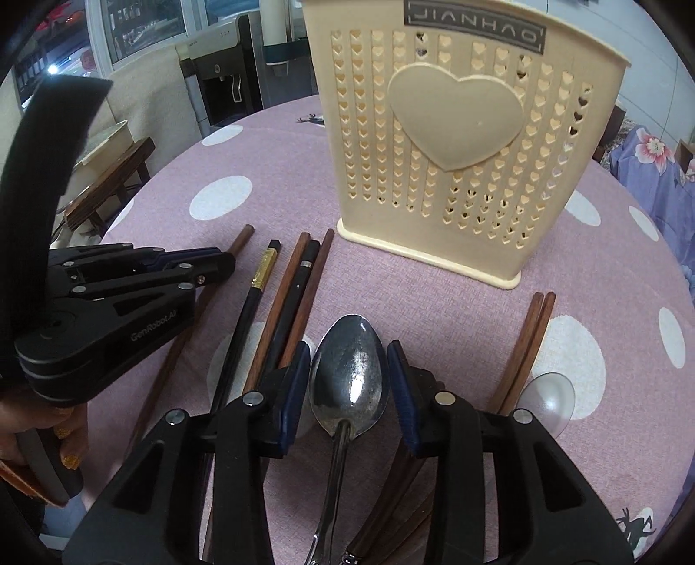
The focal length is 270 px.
<question>How far does the camera sit from the point at [143, 229]?</question>
<answer>0.217 m</answer>
<question>What depth would a depth sensor at the camera report for the point at [434, 346]?</question>
<answer>0.135 m</answer>
<question>The point at [479, 286] is how far from the camera?</question>
<answer>0.155 m</answer>
